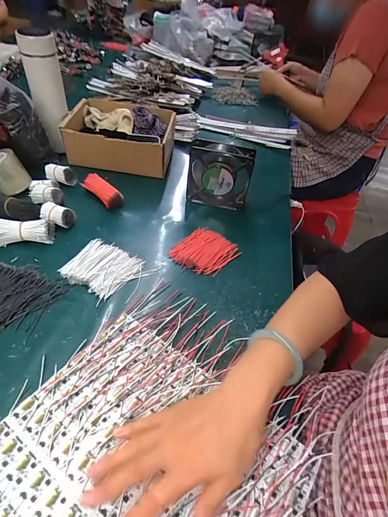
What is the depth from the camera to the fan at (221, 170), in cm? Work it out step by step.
Edges: (188, 169), (250, 180)
Real size across the view ≈ 12.2 cm
Size in pixels = √((250 − 188)² + (180 − 169)²) = 63 px
Focal length ≈ 310 px
Depth = focal length × real size / size in pixels = 310 × 12.2 / 63 = 60.0 cm
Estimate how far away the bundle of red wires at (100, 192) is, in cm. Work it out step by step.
Edges: (87, 176), (121, 206)
Real size across the view ≈ 8.8 cm
Size in pixels = √((121 − 87)² + (206 − 176)²) = 45 px
Depth = focal length × real size / size in pixels = 310 × 8.8 / 45 = 60.6 cm
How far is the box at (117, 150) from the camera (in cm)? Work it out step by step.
Edges: (59, 127), (173, 145)
Real size across the view ≈ 26.3 cm
Size in pixels = √((173 − 59)² + (145 − 127)²) = 115 px
Depth = focal length × real size / size in pixels = 310 × 26.3 / 115 = 70.9 cm
